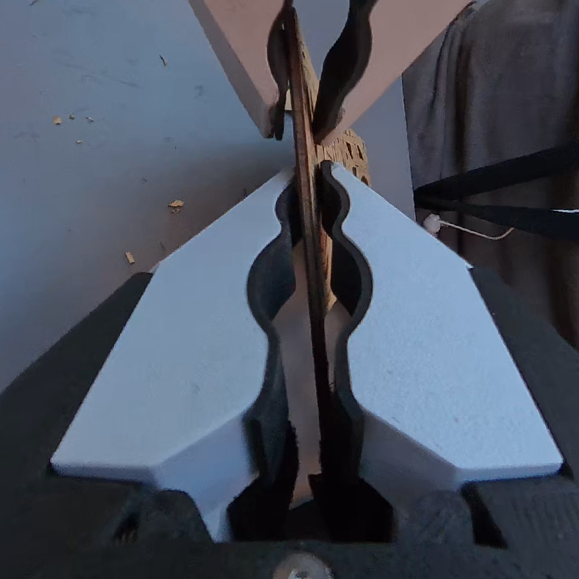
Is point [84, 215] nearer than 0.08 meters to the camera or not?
No.
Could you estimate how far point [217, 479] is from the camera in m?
About 0.075 meters.
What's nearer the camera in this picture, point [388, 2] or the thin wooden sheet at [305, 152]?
Point [388, 2].
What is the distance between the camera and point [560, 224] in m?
About 0.290 meters.
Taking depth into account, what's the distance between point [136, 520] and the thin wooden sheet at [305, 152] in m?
About 0.083 meters.
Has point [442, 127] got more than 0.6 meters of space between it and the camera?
No.
